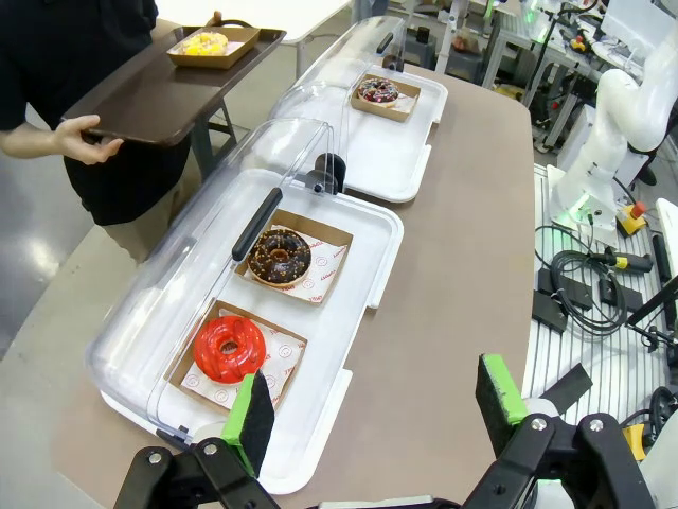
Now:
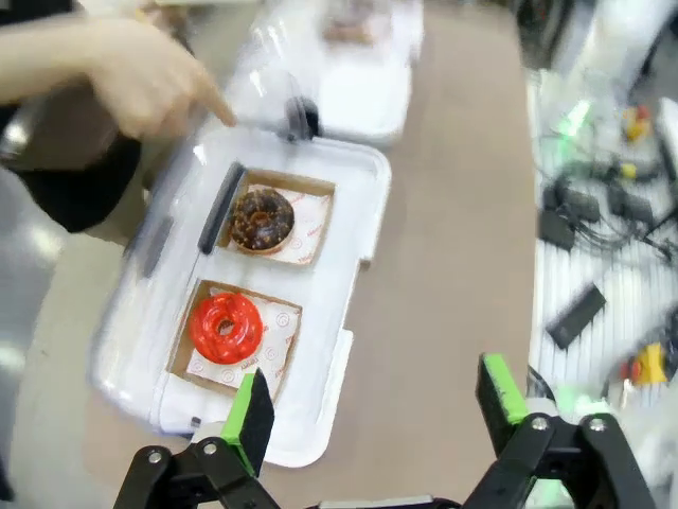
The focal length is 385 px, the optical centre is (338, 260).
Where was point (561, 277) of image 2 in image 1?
[552, 358]
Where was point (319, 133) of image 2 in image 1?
[343, 190]
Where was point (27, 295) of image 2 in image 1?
[16, 299]
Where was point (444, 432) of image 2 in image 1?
[429, 481]
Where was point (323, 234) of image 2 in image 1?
[335, 279]
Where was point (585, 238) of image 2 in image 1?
[577, 323]
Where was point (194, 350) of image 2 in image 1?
[193, 364]
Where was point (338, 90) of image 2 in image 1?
[364, 156]
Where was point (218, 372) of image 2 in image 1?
[212, 391]
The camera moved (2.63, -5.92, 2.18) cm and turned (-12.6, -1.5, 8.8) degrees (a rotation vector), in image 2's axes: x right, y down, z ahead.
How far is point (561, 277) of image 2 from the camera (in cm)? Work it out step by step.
Match in image 1: (552, 358)
Lens distortion: too large to triangulate
Estimated depth: about 66.3 cm
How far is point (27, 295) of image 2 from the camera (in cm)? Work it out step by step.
Match in image 1: (16, 299)
Lens distortion: too large to triangulate
Estimated depth: about 138.7 cm
